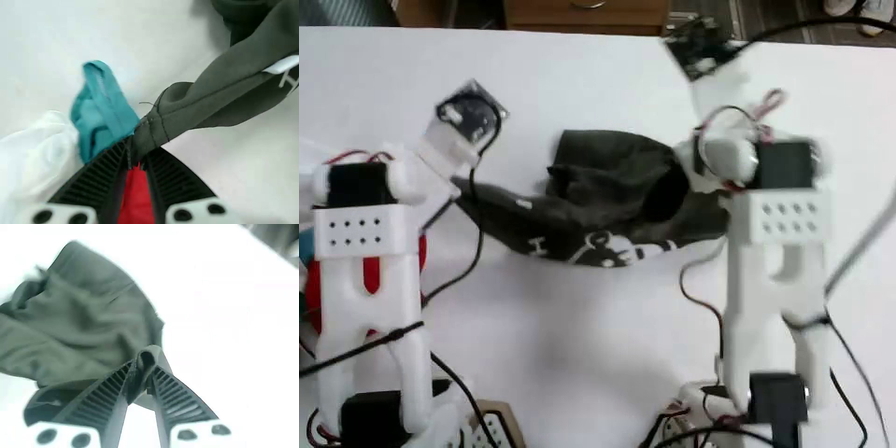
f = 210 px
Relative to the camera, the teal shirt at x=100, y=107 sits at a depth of 10 inches.
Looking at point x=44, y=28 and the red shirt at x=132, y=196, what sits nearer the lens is the red shirt at x=132, y=196.
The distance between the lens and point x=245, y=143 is 9 inches.
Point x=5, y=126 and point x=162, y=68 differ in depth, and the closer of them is point x=162, y=68.
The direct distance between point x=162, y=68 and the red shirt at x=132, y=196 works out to 6 inches.
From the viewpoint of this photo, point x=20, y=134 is 12 inches away.
